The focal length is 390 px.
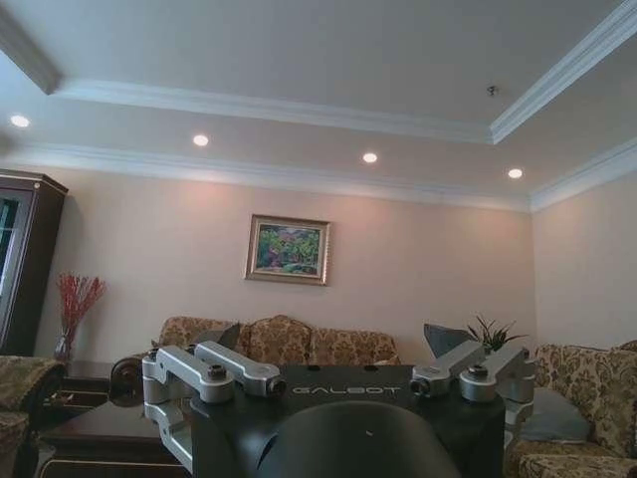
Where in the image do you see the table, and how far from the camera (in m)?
[91,430], 1.566 m

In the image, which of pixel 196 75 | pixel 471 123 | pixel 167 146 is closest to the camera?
pixel 196 75

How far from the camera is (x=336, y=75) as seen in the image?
8.844ft

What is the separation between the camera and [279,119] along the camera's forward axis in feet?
10.169

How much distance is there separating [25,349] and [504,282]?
4619 mm

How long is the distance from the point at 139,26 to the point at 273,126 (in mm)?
1189

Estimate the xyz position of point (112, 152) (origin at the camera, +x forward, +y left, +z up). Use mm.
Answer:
(3892, 2019, 898)

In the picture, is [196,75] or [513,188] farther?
[513,188]

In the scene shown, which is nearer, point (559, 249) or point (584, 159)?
point (584, 159)

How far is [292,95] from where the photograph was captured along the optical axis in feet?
9.732

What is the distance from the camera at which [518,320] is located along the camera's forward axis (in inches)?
158.57

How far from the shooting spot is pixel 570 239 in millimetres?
3684

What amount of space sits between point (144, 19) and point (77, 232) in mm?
2295

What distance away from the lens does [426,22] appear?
2166 millimetres

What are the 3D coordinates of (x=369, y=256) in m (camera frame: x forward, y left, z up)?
(4.004, -0.571, -0.147)

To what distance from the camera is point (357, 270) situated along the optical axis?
3.961m

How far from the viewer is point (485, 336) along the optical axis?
3.557 m

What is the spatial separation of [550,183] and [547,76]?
176.6 cm
